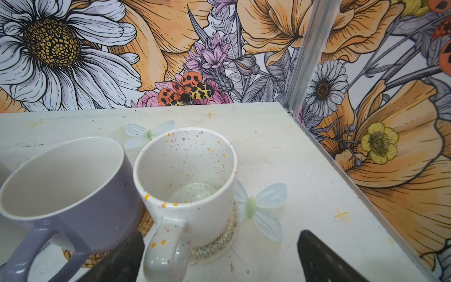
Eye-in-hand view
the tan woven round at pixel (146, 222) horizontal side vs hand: left
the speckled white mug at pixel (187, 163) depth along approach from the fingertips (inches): 4.1
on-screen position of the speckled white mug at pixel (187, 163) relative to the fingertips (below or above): above
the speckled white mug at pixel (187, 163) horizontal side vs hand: left
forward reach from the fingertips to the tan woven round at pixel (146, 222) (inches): 2.9
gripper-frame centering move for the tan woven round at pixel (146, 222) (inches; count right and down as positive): -3.7, 3.1
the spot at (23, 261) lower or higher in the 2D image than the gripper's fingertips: lower
